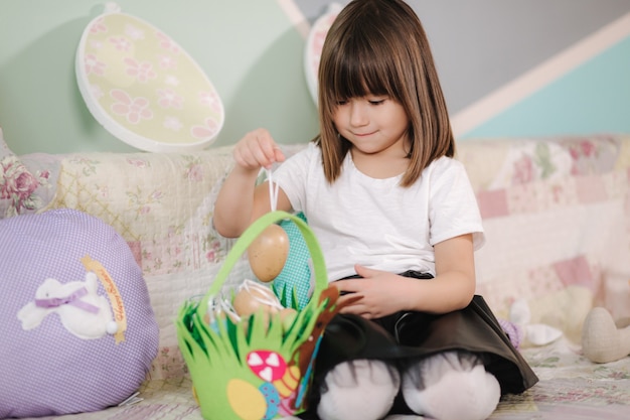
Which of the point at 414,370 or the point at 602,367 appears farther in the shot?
the point at 602,367

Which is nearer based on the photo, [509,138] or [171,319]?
[171,319]

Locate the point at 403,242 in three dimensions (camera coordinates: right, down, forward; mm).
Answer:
(149, 54, 1257)

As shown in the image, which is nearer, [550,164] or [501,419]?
[501,419]

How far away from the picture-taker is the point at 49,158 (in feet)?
4.19

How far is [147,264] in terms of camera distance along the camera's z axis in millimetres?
1342

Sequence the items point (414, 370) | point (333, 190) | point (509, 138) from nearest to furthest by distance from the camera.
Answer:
1. point (414, 370)
2. point (333, 190)
3. point (509, 138)

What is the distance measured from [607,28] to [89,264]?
5.74 feet

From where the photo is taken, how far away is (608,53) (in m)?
2.22

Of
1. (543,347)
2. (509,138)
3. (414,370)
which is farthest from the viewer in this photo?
(509,138)

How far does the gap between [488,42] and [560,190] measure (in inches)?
21.0

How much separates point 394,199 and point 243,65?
25.3 inches

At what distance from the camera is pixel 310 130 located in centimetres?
187

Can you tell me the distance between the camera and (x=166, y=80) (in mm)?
1575

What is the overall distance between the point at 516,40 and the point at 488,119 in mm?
241

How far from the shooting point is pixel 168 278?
1360 mm

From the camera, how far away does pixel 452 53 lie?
2.04m

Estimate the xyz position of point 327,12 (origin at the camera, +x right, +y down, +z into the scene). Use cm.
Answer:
(3, -49, 184)

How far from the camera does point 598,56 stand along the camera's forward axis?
221 centimetres

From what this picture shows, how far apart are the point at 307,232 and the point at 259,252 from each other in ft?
0.27

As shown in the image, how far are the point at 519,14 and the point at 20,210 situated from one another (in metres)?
1.51

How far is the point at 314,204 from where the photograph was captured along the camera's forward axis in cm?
133

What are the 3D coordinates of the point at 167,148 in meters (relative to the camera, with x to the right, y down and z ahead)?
(-0.30, -0.12, 1.49)
